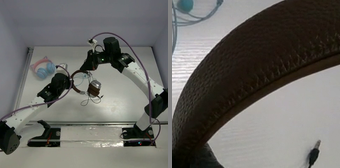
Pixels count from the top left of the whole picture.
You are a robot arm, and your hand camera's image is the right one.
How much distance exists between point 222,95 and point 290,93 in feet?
0.979

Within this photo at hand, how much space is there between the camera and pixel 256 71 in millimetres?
101

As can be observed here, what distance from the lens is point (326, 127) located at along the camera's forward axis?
410 millimetres

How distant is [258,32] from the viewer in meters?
0.110

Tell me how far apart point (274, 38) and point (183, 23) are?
0.851 ft

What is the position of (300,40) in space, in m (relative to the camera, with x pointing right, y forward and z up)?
(0.013, 0.101, 0.013)

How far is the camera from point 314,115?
15.98 inches

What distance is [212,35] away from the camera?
1.187 ft

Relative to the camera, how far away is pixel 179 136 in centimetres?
11.0

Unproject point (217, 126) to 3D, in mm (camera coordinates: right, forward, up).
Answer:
(-13, 106, -14)

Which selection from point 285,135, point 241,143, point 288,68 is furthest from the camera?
point 285,135

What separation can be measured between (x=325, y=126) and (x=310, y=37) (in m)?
0.323

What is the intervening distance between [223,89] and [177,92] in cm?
23.5

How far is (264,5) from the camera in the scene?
40.7 cm

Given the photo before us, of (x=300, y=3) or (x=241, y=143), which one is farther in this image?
(x=241, y=143)

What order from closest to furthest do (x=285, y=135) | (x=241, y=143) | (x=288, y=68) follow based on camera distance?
(x=288, y=68)
(x=241, y=143)
(x=285, y=135)

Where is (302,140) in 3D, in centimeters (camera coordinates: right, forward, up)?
(5.2, 38.9, -6.5)

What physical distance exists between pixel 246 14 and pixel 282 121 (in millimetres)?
130

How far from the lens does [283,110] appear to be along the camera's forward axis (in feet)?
1.265

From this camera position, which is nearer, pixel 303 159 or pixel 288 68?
pixel 288 68

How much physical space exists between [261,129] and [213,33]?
0.118 meters

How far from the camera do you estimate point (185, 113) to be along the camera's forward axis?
0.111m
